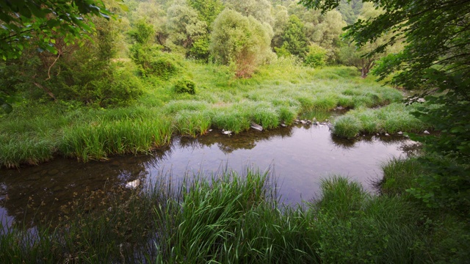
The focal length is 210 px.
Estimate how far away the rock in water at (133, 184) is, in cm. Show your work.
Opposite edges: (125, 187), (140, 182)
Actual size ≈ 36.1 cm
Size in pixels = √((140 − 125)² + (187 − 182)²) = 16 px
Distance from the camera = focal length × actual size / size in pixels = 210 × 36.1 / 16 = 473.8 cm
